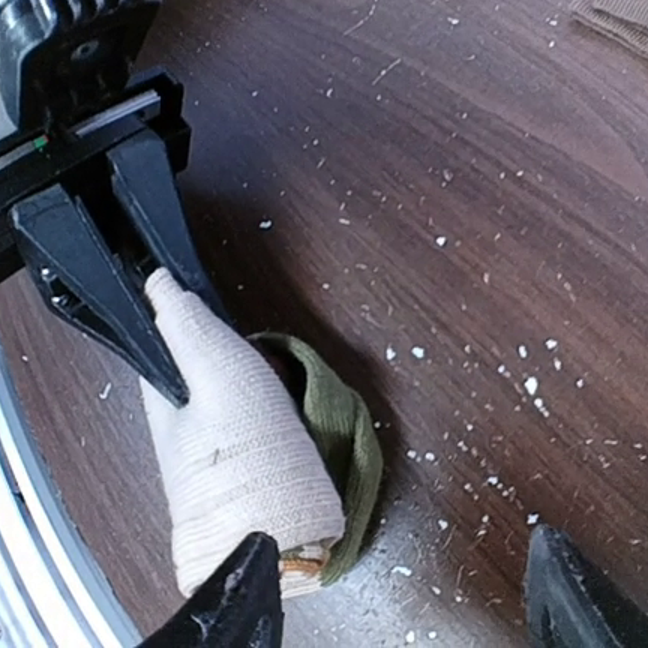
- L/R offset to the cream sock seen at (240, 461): left by 0.04 m
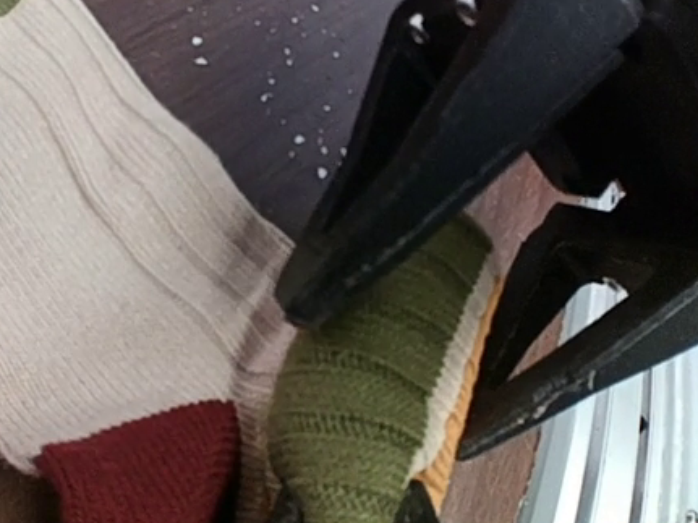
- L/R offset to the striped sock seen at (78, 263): left by 0.06 m
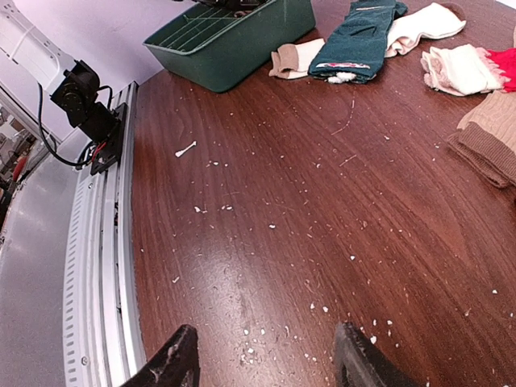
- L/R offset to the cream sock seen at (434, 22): right by 0.24 m
